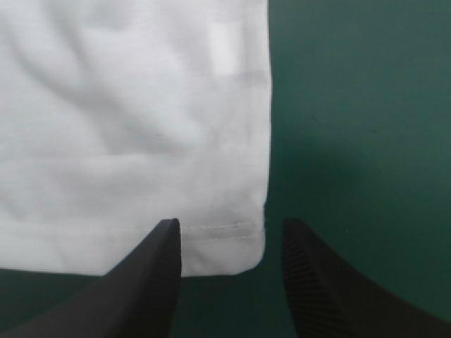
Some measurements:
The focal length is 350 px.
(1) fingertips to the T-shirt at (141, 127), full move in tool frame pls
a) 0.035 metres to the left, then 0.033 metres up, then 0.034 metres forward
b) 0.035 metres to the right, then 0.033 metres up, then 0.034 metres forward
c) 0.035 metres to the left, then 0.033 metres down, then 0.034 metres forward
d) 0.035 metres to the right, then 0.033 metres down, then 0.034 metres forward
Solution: a
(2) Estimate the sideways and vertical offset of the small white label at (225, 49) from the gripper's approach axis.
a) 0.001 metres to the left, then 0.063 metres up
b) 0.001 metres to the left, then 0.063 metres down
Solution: a
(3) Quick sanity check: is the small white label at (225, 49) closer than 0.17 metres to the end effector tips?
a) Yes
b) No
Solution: a
